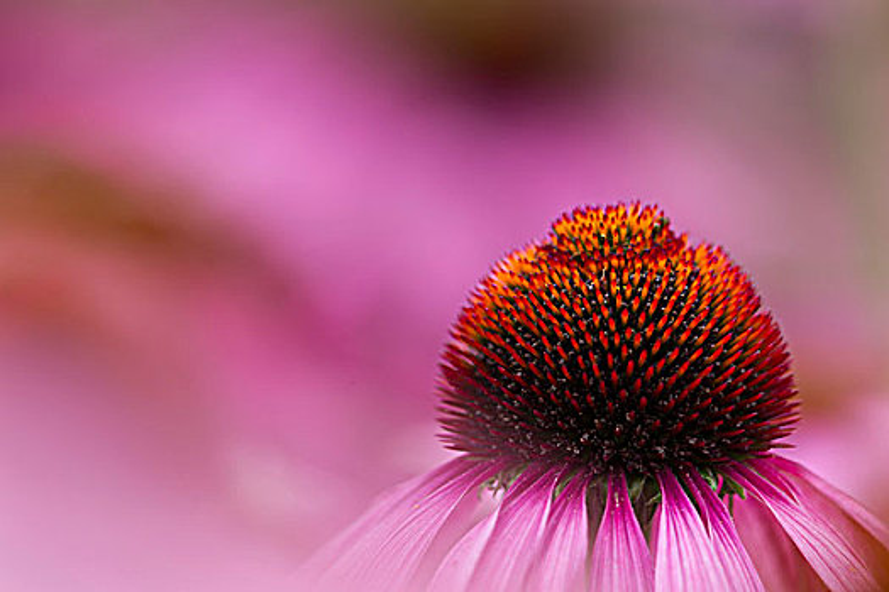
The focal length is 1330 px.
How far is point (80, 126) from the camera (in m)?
0.161
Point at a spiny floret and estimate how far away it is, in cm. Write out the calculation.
Position in the image: (615, 350)
Edge pixels: (446, 350), (788, 357)
Apparent size = sqrt((788 - 446)**2 + (357 - 350)**2) = 342 px
Physical size ~ 3.4 cm
Distance = focal length * physical size / apparent size = 1330 * 3.4 / 342 = 13.2 cm
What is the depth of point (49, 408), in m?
0.147
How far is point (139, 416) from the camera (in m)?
0.153
